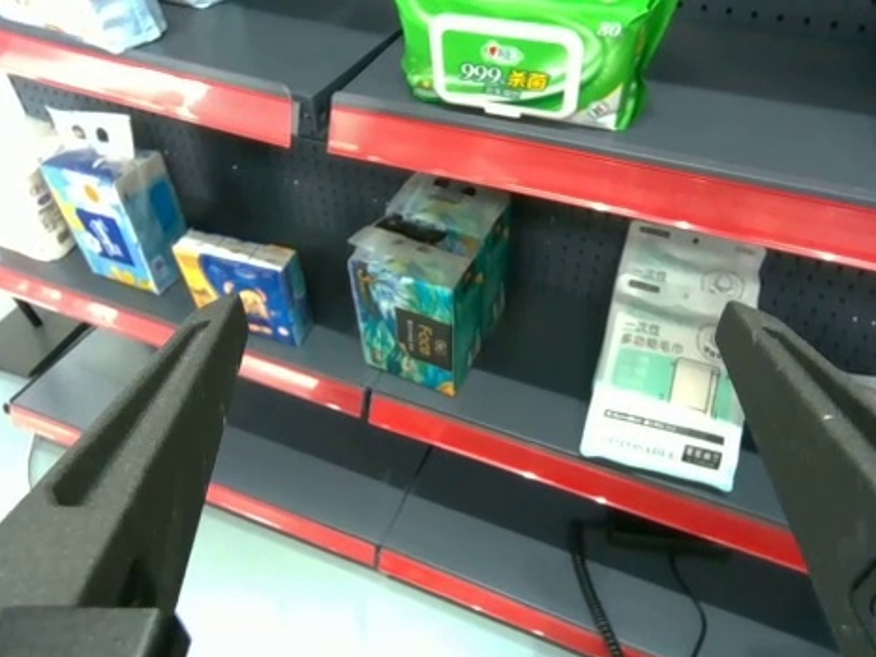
Is the teal box @ (113,194) small enough across to fit a 0.07 m opening? Yes or no?
no
Which object lies further away from the lens, the teal box @ (113,194) or the green wipes pack? Tell me briefly.
The teal box, by depth.
